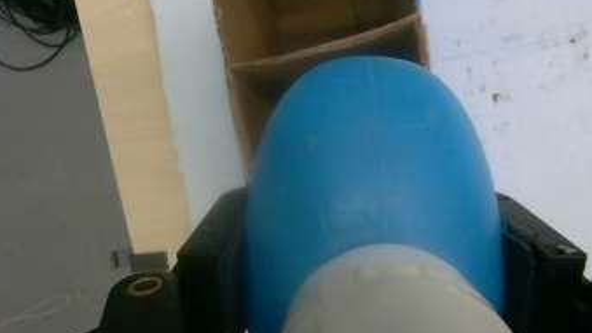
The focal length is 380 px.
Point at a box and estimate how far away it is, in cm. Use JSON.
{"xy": [296, 21], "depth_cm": 34.6}
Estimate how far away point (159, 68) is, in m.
0.386
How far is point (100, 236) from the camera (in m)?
1.141
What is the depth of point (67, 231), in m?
1.154
